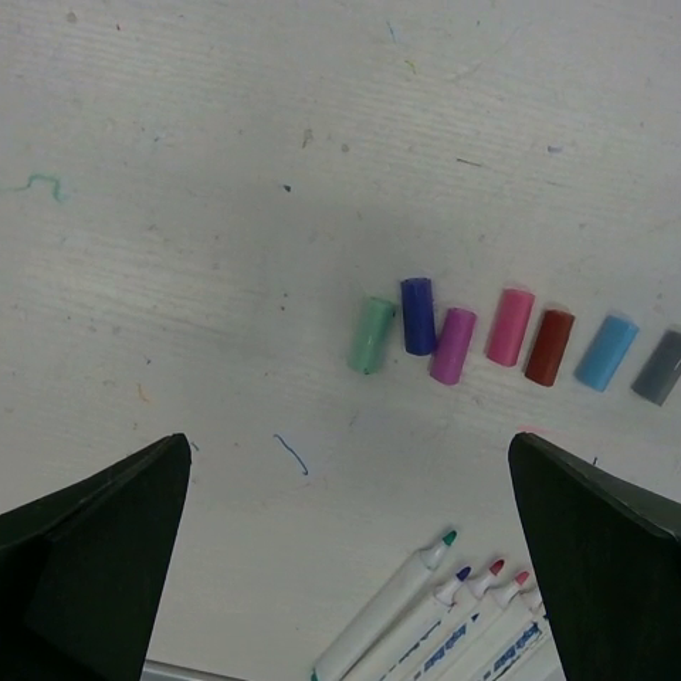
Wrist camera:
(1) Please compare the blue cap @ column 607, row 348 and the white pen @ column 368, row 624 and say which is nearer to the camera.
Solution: blue cap
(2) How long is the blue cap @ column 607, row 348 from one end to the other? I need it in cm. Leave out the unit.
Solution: 3.0
